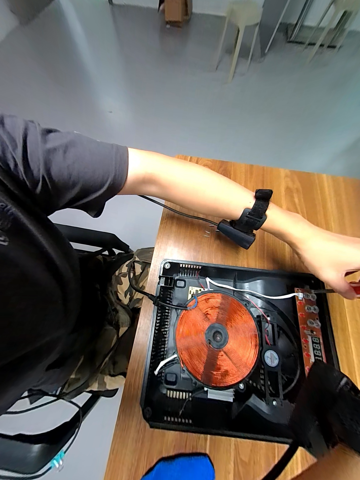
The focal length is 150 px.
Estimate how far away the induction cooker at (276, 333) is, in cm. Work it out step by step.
Endpoints: (145, 364), (339, 365)
Physical size ~ 37.8 cm
Apparent size = sqrt((339 - 145)**2 + (365 - 364)**2) = 194 px
Depth = focal length * physical size / apparent size = 150 * 37.8 / 194 = 29.2 cm
